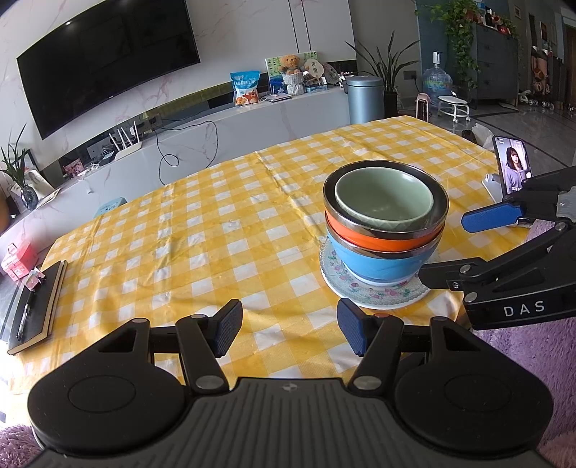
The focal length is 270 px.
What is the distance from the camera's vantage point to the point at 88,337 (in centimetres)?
29.7

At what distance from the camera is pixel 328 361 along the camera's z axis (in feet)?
0.795

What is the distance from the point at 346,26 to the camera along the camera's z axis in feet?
5.008

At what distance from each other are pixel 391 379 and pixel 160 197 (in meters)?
0.628

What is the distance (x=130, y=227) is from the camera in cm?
50.3

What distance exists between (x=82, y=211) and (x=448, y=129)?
2687 mm

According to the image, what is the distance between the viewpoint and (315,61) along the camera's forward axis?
1604mm

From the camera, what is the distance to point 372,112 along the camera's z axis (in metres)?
1.548

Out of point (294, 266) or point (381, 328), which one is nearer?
point (381, 328)

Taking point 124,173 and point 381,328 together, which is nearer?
point 381,328

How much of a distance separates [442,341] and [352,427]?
4.7cm

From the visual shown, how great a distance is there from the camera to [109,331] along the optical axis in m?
0.302

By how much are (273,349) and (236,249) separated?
0.572 ft

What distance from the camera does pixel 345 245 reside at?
242 millimetres

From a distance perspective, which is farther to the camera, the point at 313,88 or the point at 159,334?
the point at 313,88

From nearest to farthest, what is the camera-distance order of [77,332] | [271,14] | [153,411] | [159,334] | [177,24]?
[153,411], [159,334], [77,332], [177,24], [271,14]

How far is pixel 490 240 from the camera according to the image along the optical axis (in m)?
0.312

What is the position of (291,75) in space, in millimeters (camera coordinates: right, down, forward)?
(17, -1095, 1542)

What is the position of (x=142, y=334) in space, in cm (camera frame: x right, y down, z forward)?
(-5.0, 3.2, 7.9)

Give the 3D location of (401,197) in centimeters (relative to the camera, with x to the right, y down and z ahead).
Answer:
(12.0, -4.6, 26.6)

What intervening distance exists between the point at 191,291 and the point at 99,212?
1270mm

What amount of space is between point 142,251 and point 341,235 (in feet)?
1.192

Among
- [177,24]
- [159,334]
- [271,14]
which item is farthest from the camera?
[271,14]
